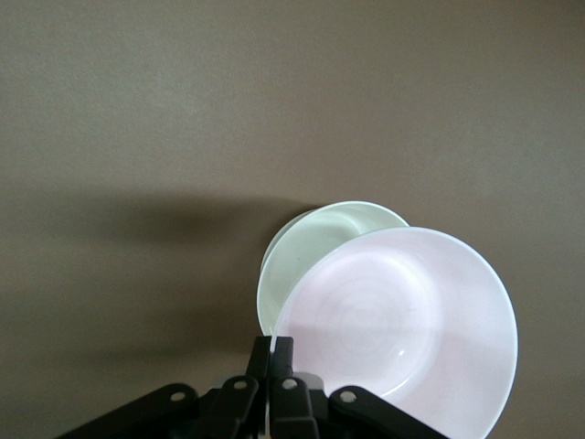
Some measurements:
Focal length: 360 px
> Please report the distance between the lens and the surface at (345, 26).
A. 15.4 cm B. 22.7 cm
B
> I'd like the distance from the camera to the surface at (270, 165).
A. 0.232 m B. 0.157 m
A
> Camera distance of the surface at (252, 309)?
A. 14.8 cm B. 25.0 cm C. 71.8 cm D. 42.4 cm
B
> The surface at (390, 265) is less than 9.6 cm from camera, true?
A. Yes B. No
B
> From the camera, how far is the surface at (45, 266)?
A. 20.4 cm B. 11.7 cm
A
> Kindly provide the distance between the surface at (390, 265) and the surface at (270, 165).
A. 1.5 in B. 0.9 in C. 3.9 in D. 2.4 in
C
